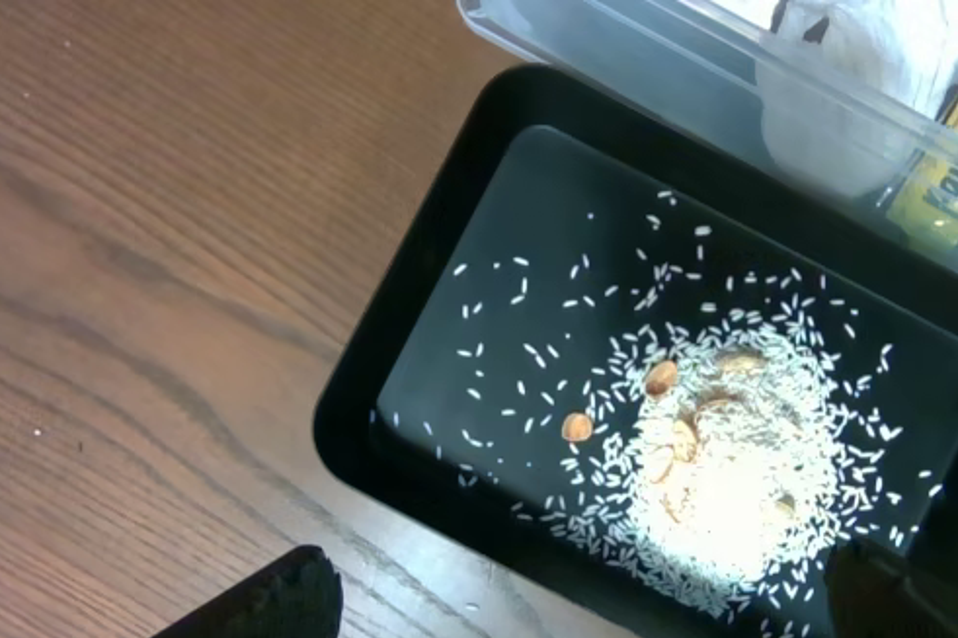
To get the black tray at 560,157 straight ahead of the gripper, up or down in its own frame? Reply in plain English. To aim directly at the black tray at 560,157, the end effector must shift, in its own frame, up.
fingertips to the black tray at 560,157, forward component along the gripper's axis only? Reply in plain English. Along where the gripper points, the separation between its tips and the black tray at 560,157 is 23.0 cm.
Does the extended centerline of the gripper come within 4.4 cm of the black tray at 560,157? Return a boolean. true
